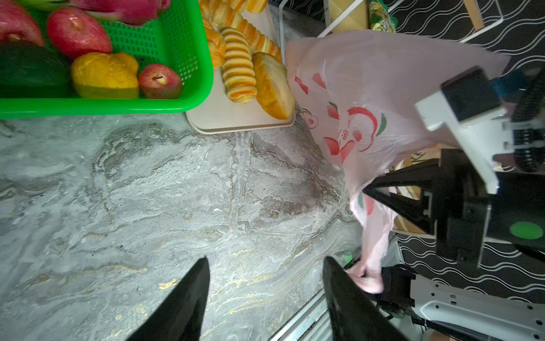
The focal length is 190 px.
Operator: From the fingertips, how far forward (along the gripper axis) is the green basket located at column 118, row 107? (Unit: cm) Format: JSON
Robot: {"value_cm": 15.4}
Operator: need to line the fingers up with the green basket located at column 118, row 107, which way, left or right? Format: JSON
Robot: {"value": "left"}
